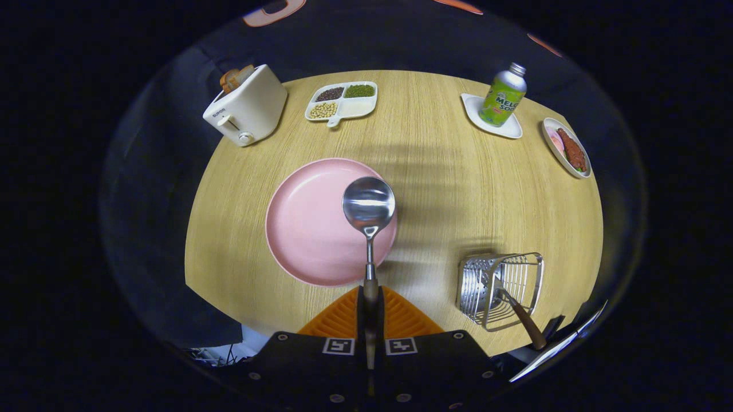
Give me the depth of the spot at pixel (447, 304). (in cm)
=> About 23.2 cm.
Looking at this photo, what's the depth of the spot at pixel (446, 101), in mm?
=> Looks like 321 mm.
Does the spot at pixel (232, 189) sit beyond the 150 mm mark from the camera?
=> Yes.
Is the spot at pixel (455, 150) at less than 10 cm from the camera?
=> No.
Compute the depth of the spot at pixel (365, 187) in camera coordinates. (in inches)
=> About 6.0 in from the camera.
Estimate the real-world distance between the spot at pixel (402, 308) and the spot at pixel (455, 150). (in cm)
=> Around 29.6 cm, point to point.
